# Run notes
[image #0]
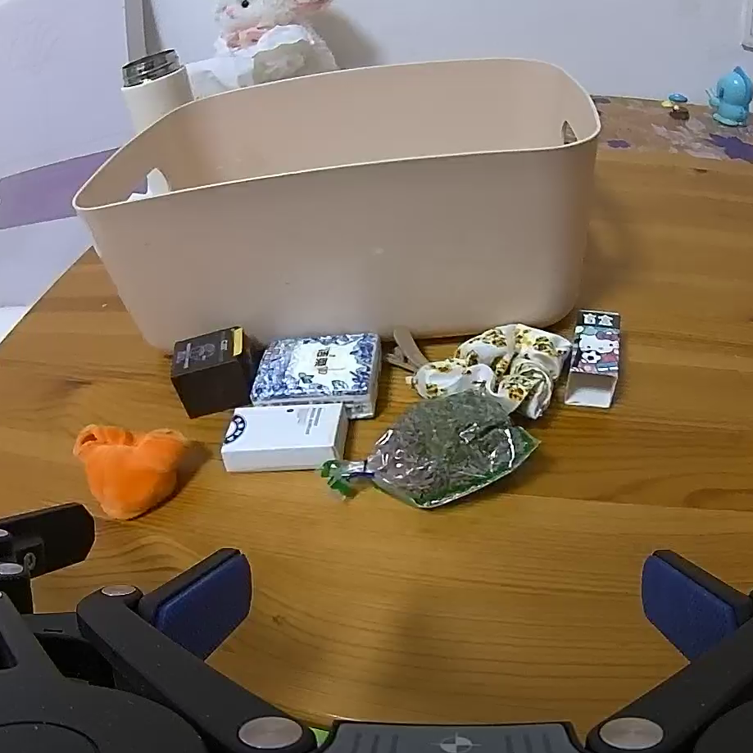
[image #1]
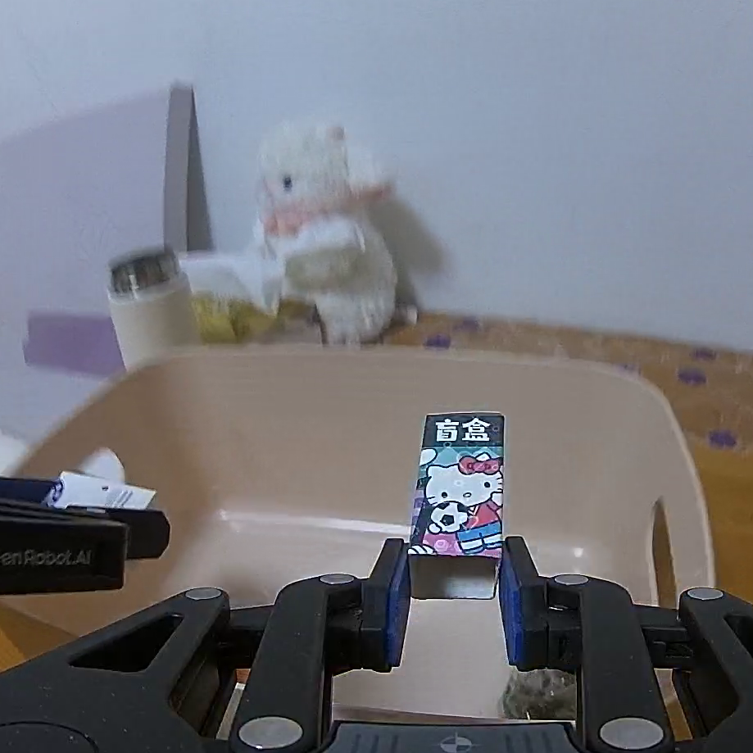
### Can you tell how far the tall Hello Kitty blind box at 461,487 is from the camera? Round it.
15 cm.

